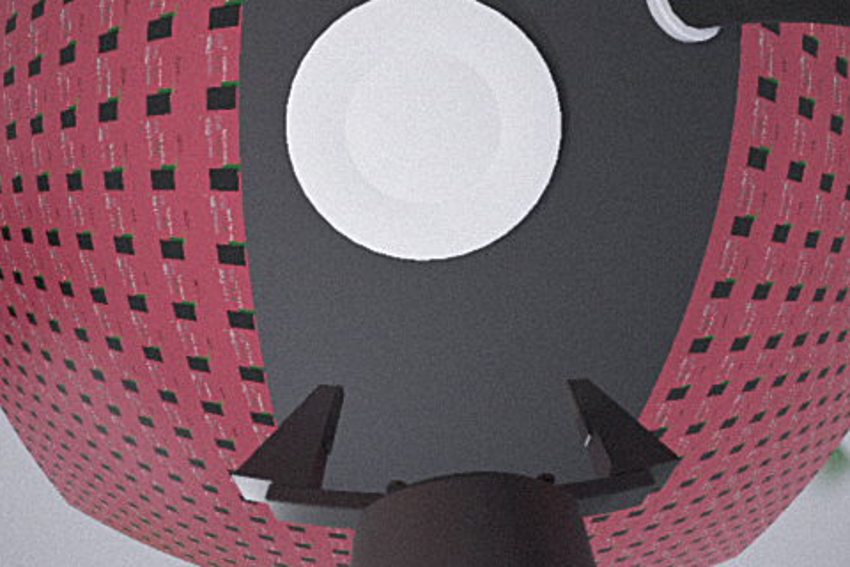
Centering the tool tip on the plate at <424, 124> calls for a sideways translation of 1.2 centimeters to the left.
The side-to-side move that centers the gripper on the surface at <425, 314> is 0.9 centimeters to the left.
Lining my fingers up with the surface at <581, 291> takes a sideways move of 16.1 centimeters to the right.
